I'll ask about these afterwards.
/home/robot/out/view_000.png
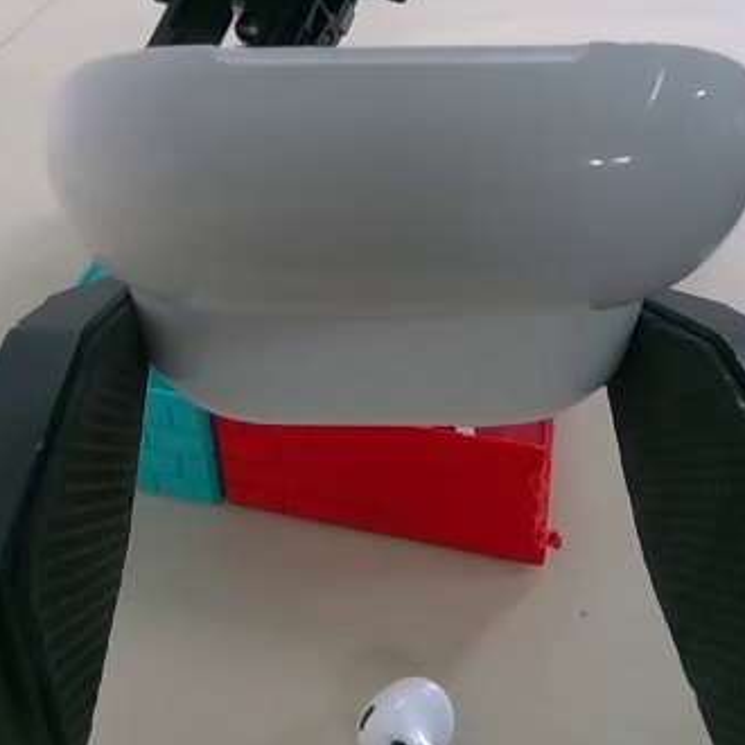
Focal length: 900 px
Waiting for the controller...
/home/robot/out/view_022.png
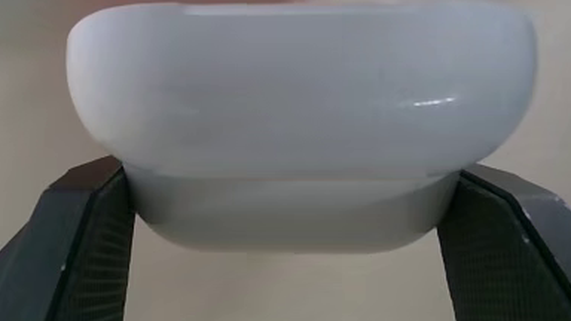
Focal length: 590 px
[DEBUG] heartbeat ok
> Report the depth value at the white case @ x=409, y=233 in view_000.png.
73 mm
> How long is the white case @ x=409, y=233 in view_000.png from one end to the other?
56 mm
